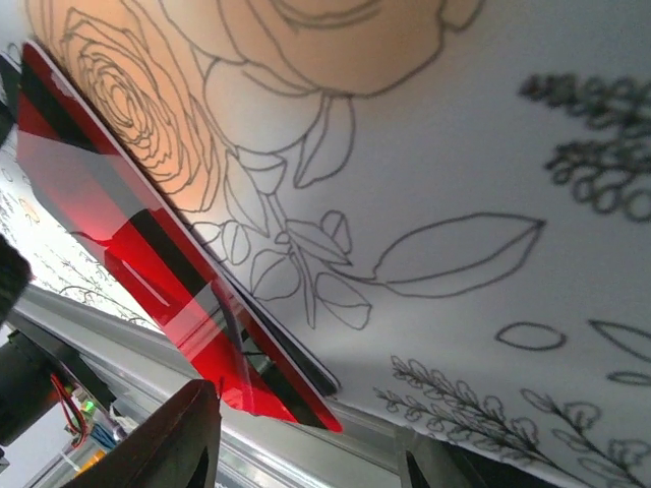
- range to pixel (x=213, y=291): 8.0 centimeters.
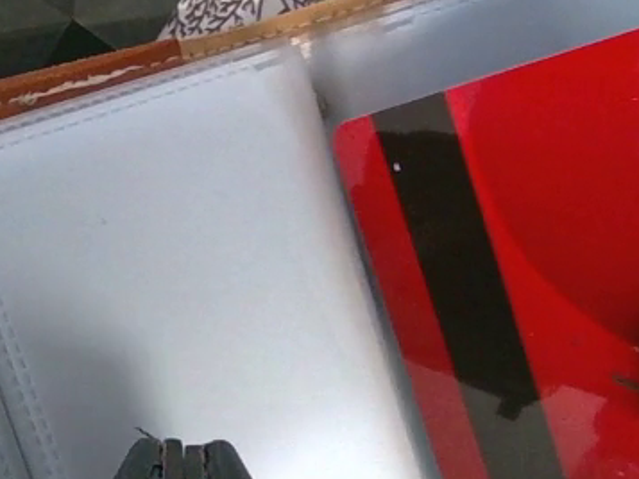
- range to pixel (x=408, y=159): 11.6 centimeters.
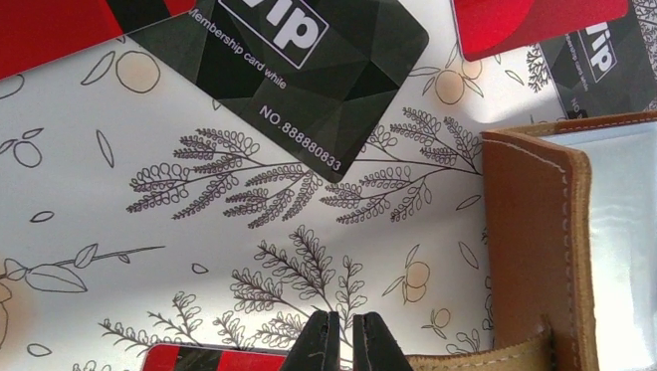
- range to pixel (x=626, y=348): 15.3 centimeters.
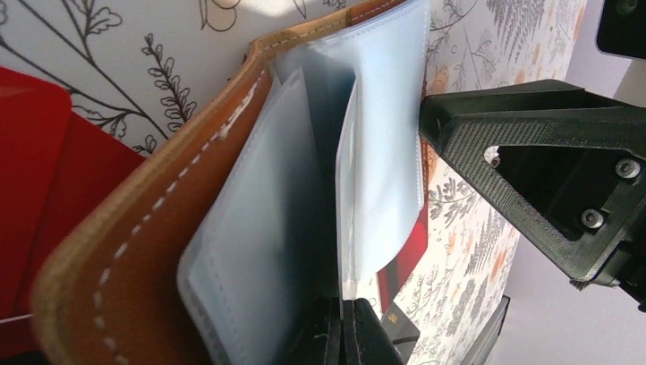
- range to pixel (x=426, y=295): 26.2 centimeters.
